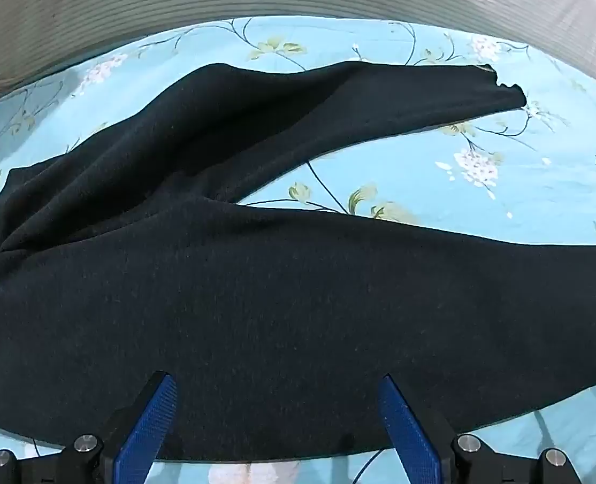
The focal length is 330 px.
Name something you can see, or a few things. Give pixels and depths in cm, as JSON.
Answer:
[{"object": "bed", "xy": [551, 186], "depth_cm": 26.7}, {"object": "dark navy pants", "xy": [230, 304], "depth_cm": 18.6}]

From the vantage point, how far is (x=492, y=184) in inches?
10.61

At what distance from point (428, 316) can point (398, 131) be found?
199 mm

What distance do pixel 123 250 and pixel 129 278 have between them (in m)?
0.025

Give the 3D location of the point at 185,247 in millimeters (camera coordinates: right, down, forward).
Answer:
(-73, 2, 208)

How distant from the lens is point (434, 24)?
0.431 m

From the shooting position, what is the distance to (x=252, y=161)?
26.5cm

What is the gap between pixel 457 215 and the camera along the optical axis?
0.802ft

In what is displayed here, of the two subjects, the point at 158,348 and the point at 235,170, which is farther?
the point at 235,170

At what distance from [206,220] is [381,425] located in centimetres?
16.8

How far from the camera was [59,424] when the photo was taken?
5.29 inches

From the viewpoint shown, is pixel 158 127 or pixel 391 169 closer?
pixel 158 127

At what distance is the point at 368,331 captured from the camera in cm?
18.0

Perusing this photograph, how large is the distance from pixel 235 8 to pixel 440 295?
458mm

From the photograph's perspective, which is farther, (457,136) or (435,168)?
(457,136)

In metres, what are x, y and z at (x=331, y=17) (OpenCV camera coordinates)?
(0.056, -0.344, 0.416)

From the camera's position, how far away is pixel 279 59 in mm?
353

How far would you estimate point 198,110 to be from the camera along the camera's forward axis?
0.751 ft
